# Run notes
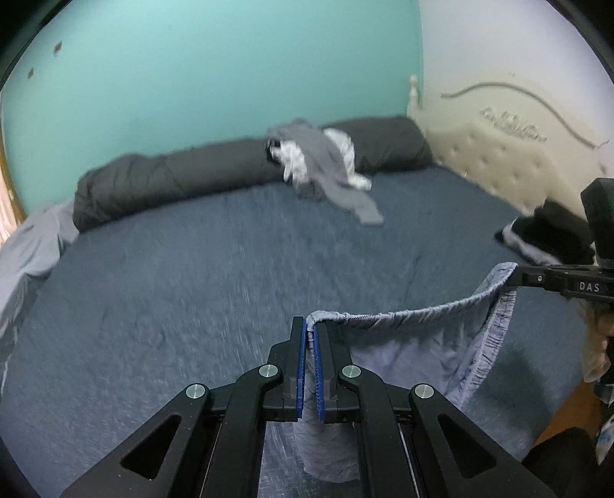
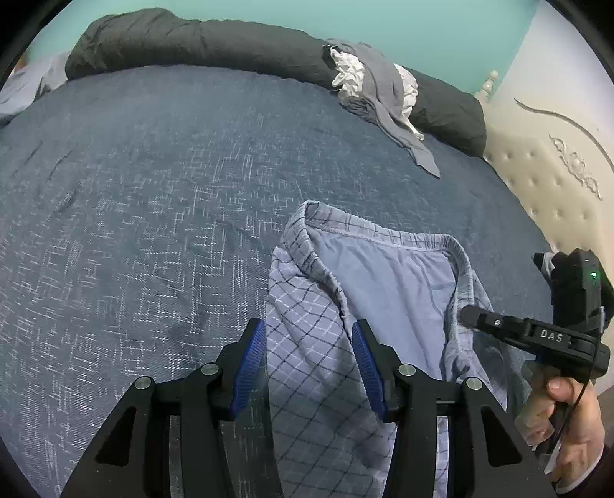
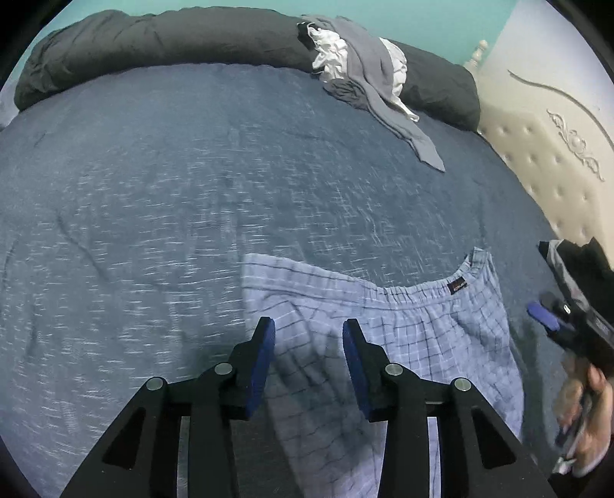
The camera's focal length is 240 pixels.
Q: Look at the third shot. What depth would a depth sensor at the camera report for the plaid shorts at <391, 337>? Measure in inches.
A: The depth is 6.8 inches.
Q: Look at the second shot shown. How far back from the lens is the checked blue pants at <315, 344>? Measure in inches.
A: About 5.8 inches.
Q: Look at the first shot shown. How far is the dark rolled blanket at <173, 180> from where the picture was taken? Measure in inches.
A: 31.2 inches or so.
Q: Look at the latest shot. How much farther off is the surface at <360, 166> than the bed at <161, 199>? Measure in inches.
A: My estimate is 5.1 inches.
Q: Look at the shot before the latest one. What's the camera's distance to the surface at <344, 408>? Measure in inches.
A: Around 5.1 inches.
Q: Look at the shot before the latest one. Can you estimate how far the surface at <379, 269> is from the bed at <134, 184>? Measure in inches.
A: Looks like 9.8 inches.
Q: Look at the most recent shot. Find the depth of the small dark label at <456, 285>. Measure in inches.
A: Maybe 9.0 inches.
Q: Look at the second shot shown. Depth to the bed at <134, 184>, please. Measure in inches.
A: Close to 6.7 inches.
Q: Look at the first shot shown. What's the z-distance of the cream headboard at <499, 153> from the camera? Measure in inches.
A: About 28.9 inches from the camera.
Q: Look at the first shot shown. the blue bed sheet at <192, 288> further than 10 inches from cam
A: yes
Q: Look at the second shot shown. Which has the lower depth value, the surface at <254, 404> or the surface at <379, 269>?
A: I'd say the surface at <254, 404>.
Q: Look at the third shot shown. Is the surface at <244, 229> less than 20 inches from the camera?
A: yes
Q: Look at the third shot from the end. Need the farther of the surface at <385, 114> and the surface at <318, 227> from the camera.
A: The surface at <385, 114> is the farther one.
